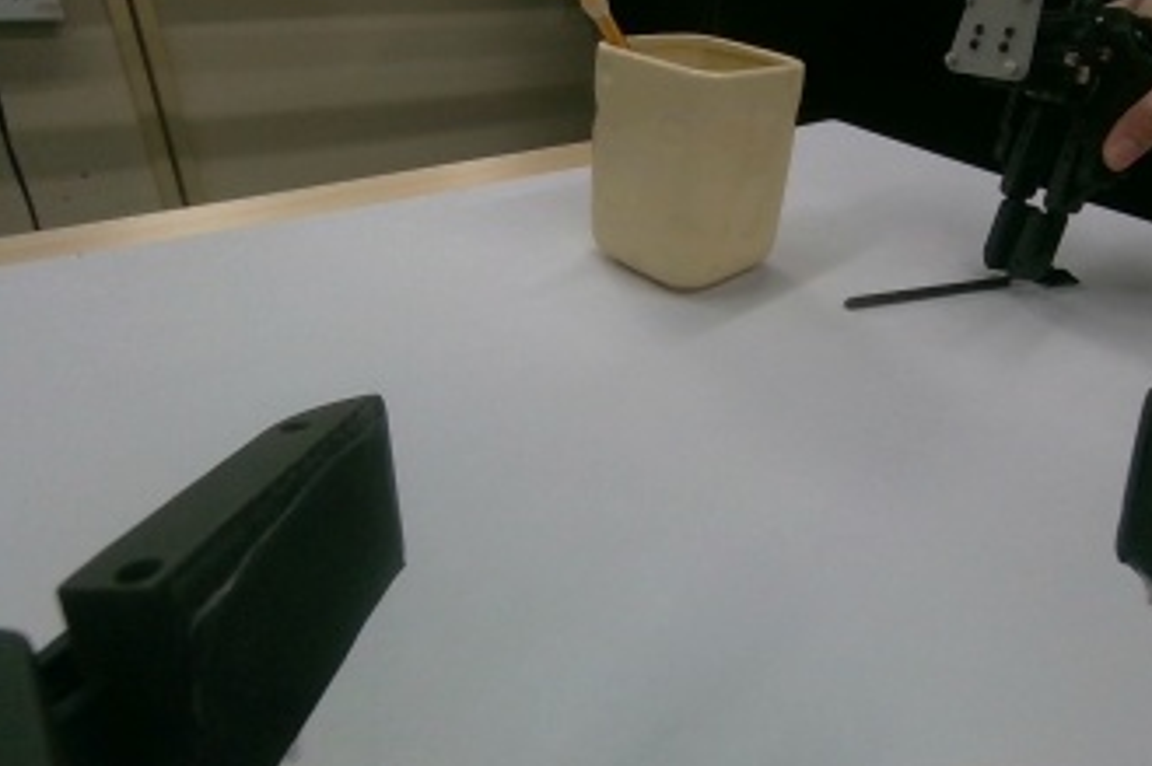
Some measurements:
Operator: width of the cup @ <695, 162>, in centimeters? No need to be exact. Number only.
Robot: 10
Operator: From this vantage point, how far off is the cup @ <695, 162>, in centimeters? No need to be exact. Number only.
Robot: 35
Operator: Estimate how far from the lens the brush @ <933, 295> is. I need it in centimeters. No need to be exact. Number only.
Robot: 42
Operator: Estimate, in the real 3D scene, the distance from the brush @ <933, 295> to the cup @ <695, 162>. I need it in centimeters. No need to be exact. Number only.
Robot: 16
